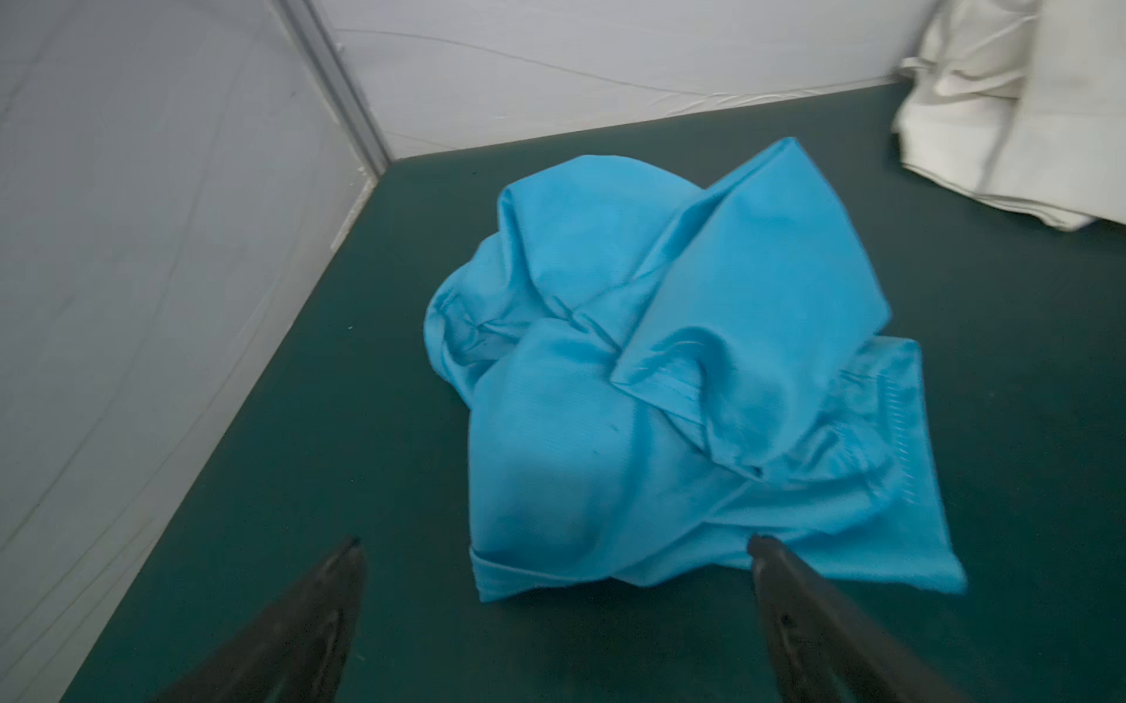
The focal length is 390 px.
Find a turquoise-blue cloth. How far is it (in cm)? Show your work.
Position in the image: (694, 401)
Edges: (670, 173), (704, 564)
Size in pixels = sqrt((704 - 670)^2 + (564 - 173)^2) = 392 px
Actual size ≈ 21.4 cm
Depth = focal length * actual size / size in pixels = 390 * 21.4 / 392 = 21.3 cm
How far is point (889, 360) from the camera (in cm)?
21.3
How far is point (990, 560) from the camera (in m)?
0.172
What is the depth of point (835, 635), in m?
0.068
